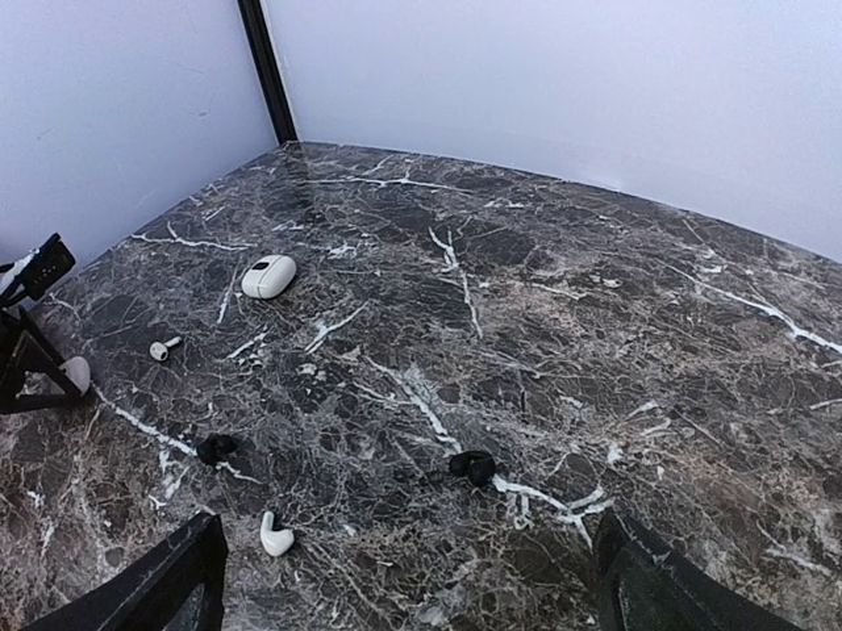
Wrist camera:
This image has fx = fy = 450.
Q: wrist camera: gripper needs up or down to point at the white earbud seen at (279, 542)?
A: down
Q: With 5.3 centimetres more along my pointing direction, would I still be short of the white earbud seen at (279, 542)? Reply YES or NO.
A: YES
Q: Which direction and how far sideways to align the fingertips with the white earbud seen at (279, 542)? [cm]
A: 7.2 centimetres to the left
